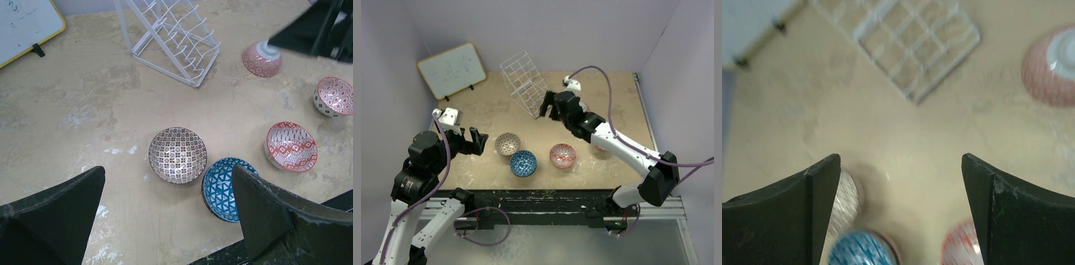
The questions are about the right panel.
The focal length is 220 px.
From the fingertips, the distance to the overturned pink bowl at pixel (1052,66) comes to 10 inches.
